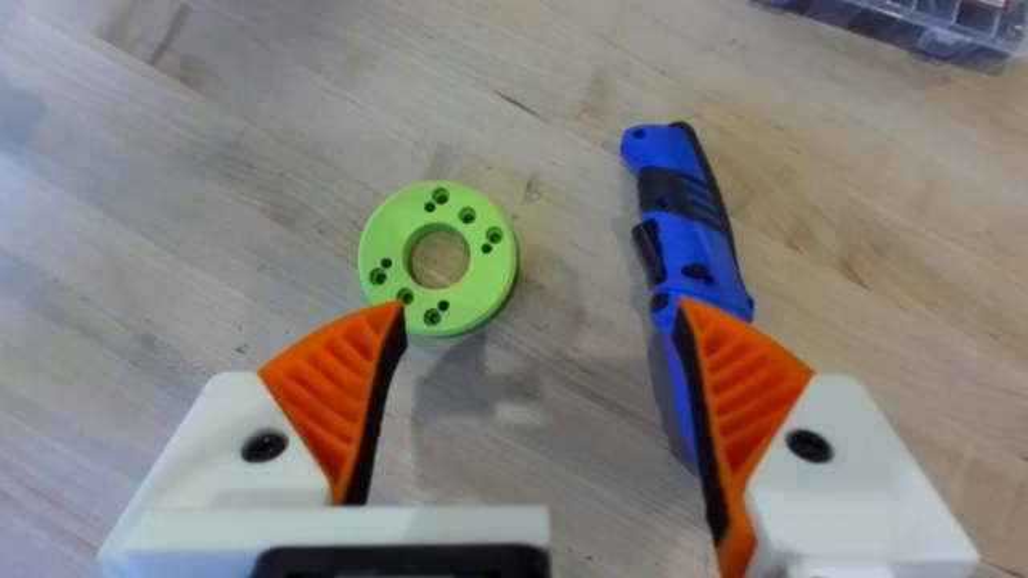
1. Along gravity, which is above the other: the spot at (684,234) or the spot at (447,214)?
The spot at (684,234)
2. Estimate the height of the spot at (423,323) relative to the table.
20 millimeters
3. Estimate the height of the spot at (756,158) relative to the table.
0 millimeters
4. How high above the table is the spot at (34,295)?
0 millimeters
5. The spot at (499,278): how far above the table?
23 millimeters
